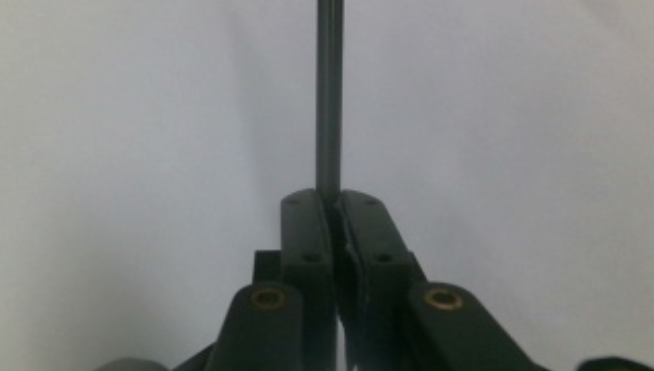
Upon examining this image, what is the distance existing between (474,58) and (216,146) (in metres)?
0.107

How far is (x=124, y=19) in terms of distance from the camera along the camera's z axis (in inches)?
7.41

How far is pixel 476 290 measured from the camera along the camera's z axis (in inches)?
5.77

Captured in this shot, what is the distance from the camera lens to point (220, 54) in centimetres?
18.2

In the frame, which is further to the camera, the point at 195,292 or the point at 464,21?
the point at 464,21

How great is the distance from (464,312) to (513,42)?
15.3cm

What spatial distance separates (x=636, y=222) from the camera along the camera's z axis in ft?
0.515

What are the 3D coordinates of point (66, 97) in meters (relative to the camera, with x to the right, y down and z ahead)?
(-0.106, -0.036, 0.172)

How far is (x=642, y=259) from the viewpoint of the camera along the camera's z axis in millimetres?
152

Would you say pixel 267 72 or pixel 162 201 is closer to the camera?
pixel 162 201

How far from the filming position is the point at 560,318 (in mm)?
144

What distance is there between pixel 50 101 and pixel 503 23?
0.613ft

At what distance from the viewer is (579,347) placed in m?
0.141

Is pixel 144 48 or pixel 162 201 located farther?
pixel 144 48

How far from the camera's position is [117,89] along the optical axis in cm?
17.4

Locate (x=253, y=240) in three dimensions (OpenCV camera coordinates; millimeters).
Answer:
(-26, 19, 151)

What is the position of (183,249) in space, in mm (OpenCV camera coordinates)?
(-50, 22, 149)

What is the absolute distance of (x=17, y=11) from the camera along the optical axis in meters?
0.190

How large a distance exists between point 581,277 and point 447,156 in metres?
0.058

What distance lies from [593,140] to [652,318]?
63 mm

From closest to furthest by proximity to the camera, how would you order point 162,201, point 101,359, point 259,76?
point 101,359 → point 162,201 → point 259,76

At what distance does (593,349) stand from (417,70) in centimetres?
11.3

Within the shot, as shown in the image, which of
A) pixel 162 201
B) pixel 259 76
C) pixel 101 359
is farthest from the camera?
pixel 259 76
